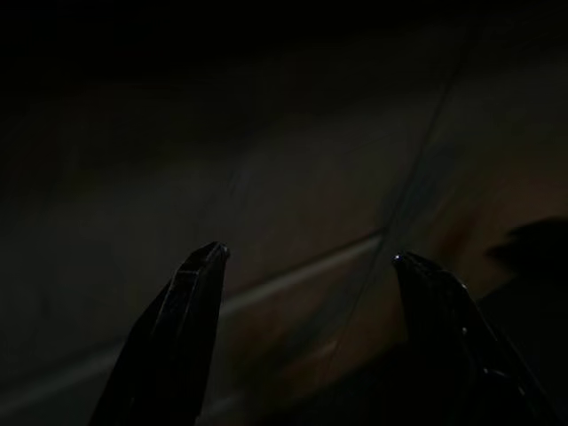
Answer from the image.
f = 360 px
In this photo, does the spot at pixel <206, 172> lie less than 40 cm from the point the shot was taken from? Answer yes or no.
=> yes
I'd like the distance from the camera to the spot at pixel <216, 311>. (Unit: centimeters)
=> Depth: 10.4 cm.
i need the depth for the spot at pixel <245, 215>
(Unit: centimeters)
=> I'd say 19.4 cm.
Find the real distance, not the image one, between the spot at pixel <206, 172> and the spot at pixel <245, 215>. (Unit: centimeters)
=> Straight line: 4.3 cm.
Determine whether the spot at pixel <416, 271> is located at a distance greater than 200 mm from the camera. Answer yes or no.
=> no
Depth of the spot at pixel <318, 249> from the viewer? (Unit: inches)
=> Maybe 10.7 in.
